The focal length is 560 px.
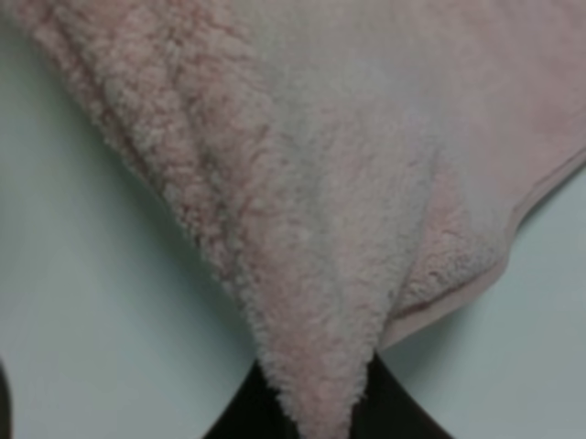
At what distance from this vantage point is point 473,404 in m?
0.263

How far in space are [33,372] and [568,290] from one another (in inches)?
9.56

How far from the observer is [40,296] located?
9.27 inches

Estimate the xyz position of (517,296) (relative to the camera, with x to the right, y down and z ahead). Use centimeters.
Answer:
(10.5, 3.6, 26.4)

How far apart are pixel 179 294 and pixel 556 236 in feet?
0.580

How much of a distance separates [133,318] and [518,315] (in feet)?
0.579

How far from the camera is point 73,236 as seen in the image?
237 mm

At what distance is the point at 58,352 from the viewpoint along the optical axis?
0.776ft

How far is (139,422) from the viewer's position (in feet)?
0.789

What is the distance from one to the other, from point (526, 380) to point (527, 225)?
74 millimetres

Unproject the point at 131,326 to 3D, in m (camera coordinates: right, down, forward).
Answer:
(-0.070, 0.046, 0.240)

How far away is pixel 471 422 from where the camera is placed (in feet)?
0.857

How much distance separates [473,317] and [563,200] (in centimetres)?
7.0

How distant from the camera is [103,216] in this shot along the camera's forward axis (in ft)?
0.781

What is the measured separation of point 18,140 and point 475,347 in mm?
221

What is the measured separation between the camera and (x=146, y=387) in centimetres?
24.1

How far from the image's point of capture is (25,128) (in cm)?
23.3

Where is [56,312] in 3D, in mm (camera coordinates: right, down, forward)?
(-100, 39, 236)
